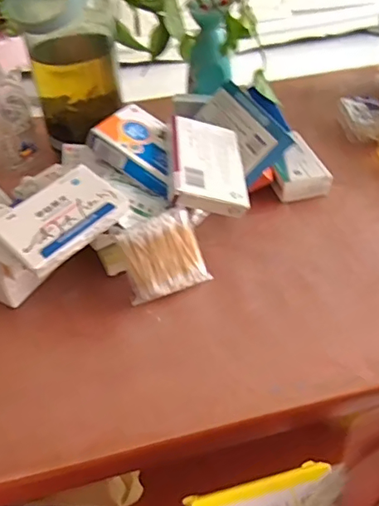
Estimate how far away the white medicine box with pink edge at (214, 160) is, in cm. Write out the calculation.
Edge pixels: (209, 123), (209, 213)
Physical size ~ 9.6 cm
Apparent size = 213 - 123 = 90 px
Focal length ~ 510 px
Distance from the camera = focal length * physical size / apparent size = 510 * 9.6 / 90 = 54.4 cm
